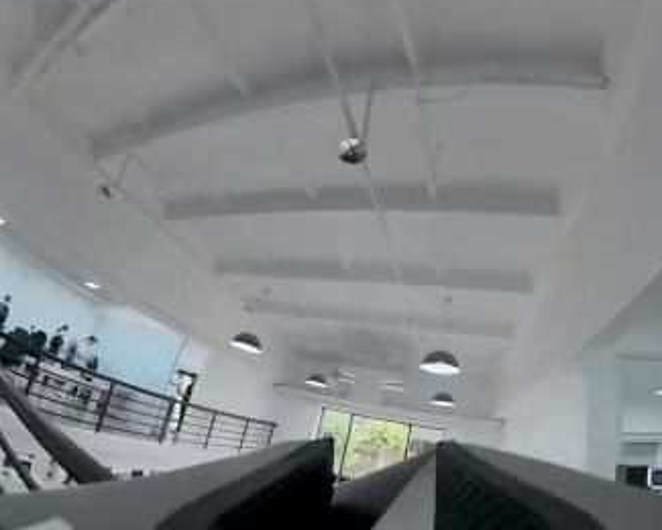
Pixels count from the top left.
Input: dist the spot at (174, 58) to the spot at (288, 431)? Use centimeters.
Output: My estimate is 716.7 centimeters.
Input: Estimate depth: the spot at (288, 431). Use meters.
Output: It's roughly 6.713 meters from the lens.
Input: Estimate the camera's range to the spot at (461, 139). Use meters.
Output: Maybe 2.539 meters.
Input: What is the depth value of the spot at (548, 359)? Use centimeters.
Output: Close to 277.1 centimeters.
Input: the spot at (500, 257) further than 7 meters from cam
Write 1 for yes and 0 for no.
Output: 0
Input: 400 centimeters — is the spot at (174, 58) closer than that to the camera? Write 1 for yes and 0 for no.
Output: 1
